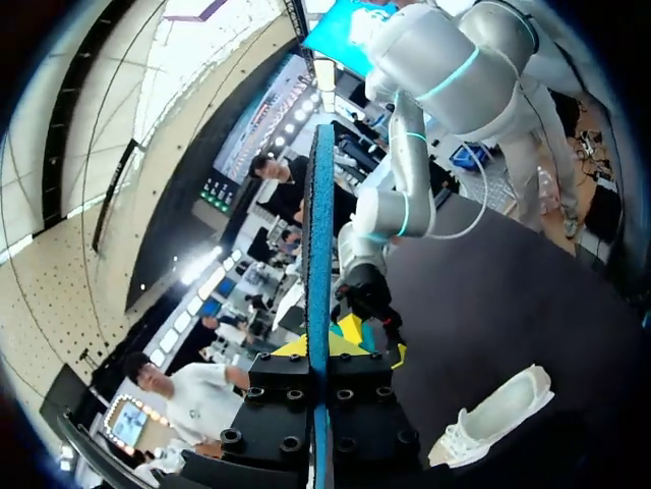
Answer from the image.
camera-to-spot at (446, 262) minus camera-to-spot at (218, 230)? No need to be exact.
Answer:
-567 centimeters.
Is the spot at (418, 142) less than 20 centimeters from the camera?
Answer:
No.
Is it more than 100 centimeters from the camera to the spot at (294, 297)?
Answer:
Yes.
